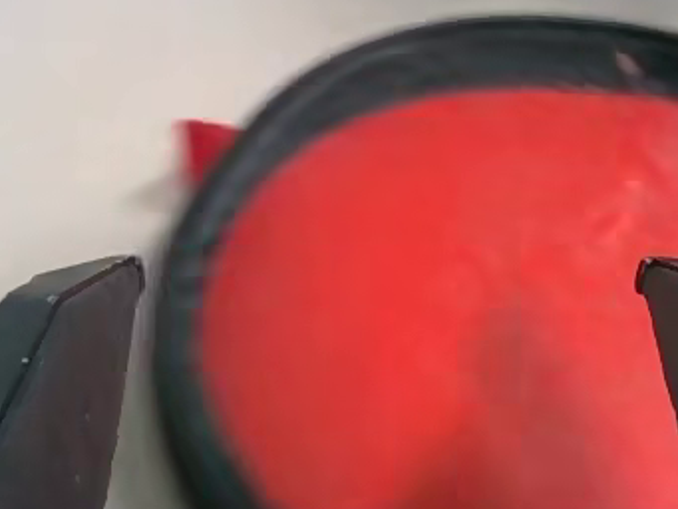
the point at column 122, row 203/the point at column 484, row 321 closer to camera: point at column 484, row 321
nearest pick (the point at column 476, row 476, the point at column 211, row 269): point at column 476, row 476
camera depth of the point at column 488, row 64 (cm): 20.6
